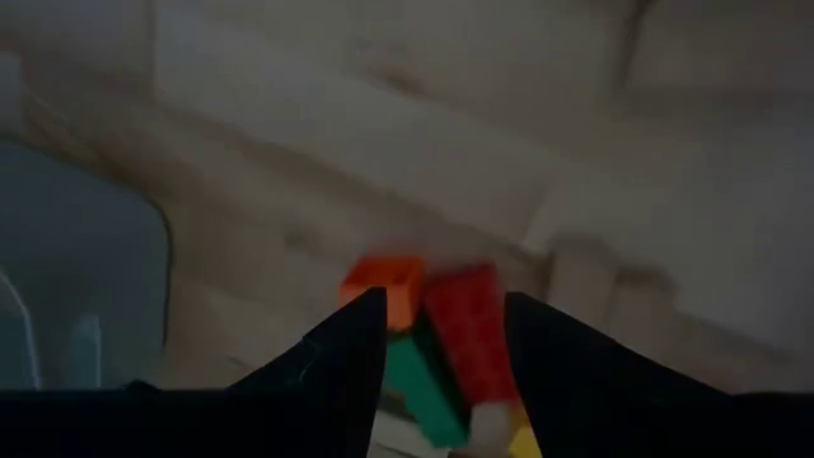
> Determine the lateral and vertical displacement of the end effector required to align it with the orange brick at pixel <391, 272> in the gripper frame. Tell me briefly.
You'd move 2.0 cm left and 2.9 cm down.
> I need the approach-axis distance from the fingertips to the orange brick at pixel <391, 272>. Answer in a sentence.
The approach depth from the fingertips to the orange brick at pixel <391, 272> is about 7.6 cm.
